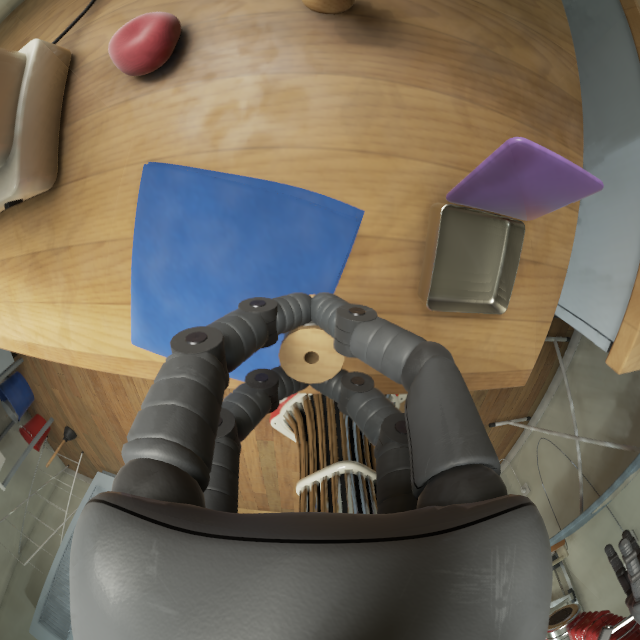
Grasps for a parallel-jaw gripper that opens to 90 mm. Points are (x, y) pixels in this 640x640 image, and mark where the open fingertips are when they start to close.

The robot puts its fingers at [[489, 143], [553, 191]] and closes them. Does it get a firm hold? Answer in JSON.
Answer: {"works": false, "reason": "too_narrow"}

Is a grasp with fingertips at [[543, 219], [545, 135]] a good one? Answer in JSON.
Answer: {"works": true}

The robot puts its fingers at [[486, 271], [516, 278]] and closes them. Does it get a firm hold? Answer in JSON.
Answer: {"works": true}

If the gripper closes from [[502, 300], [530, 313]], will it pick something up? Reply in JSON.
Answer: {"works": false, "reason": "misses"}

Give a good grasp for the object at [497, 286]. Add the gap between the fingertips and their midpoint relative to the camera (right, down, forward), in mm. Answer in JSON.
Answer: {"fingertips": [[474, 323], [483, 284]], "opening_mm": 42, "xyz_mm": [157, -15, 239]}

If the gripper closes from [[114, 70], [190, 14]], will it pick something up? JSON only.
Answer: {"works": true}

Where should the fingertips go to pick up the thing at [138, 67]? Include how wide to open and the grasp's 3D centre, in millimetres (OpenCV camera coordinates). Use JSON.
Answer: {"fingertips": [[120, 83], [188, 13]], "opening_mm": 90, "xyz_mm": [-149, -243, 122]}

